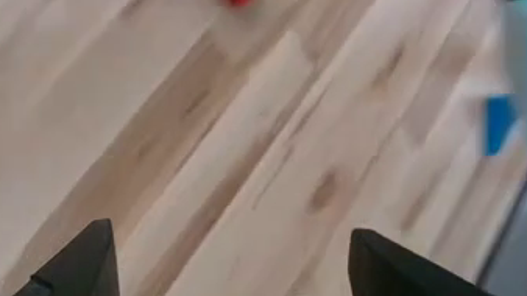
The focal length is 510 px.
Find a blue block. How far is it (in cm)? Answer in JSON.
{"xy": [501, 116], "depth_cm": 49.5}
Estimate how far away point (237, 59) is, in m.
0.314
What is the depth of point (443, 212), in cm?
47.4
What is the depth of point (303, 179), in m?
0.360
